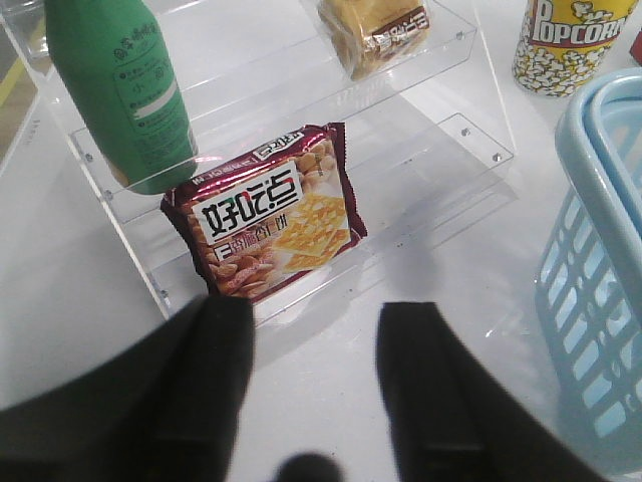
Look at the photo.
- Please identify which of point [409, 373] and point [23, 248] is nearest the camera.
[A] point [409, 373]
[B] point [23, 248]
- A
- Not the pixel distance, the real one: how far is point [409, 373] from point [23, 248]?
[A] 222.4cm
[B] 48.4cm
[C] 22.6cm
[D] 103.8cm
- B
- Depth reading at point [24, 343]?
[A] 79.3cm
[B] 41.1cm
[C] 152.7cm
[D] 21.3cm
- B
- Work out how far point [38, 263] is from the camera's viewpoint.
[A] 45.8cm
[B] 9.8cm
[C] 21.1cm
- A
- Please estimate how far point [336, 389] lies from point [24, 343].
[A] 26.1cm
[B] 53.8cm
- A
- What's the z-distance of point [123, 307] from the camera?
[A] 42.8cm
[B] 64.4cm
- A
